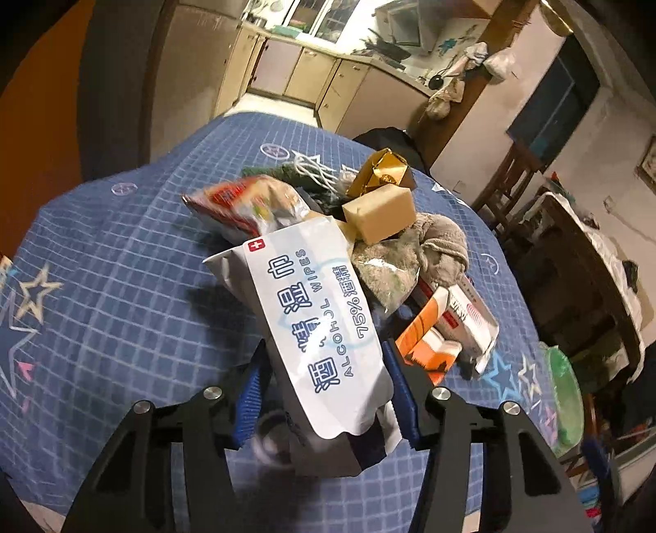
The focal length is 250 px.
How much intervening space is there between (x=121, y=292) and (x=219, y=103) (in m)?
1.703

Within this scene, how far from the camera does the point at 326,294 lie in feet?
0.343

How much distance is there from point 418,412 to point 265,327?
0.220 ft

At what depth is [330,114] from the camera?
5.850ft

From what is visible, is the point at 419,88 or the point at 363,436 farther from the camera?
the point at 419,88

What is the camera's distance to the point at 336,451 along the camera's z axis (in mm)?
88

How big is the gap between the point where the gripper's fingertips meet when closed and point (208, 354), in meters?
0.105

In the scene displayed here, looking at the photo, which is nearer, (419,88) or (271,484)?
(271,484)

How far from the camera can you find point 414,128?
1432mm

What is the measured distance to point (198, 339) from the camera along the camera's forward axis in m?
0.178

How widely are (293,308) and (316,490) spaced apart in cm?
15.4

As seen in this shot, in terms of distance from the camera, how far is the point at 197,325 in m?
0.184

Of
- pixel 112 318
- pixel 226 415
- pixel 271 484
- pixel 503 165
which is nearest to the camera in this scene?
pixel 226 415

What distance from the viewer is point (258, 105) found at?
207.5 cm

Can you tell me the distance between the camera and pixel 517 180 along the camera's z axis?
1400 millimetres

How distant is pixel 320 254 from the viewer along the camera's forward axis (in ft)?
0.361

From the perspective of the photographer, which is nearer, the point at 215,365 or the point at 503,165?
the point at 215,365

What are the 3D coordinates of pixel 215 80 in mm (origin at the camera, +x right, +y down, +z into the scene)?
(-511, -907, 785)

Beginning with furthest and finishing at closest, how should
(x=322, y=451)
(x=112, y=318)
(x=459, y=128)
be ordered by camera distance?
(x=459, y=128)
(x=112, y=318)
(x=322, y=451)

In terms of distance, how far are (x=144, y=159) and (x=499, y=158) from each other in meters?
2.010

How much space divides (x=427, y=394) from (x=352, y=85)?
6.170ft

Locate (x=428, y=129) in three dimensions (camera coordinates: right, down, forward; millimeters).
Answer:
(660, -988, 1345)

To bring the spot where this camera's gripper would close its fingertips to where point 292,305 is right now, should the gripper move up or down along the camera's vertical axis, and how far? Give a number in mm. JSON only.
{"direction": "up", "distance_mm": 24}

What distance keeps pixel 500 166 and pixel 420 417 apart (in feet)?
6.480

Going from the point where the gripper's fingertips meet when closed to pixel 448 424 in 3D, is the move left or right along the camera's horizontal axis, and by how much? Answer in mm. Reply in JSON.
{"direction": "right", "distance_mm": 36}

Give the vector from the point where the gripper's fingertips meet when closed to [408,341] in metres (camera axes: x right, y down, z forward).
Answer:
(0.064, 0.013, 0.057)

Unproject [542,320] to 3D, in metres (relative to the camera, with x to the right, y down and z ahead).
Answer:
(1.254, 0.231, 1.058)
